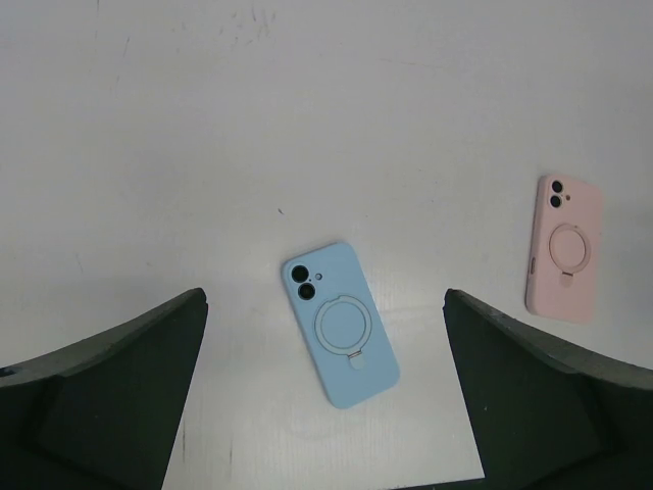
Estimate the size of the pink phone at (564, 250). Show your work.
True span ≈ 16.6 cm
Endpoints: (558, 318), (572, 178)
Span in pixels = √((572 − 558)² + (318 − 178)²) = 141 px
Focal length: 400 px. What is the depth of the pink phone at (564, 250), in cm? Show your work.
Depth = focal length × true span ÷ span in pixels = 400 × 16.6 ÷ 141 = 47.1 cm
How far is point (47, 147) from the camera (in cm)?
34.7
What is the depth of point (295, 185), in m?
0.394
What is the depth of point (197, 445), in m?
0.348
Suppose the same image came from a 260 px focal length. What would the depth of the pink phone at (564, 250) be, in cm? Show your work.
Depth = focal length × true span ÷ span in pixels = 260 × 16.6 ÷ 141 = 30.6 cm
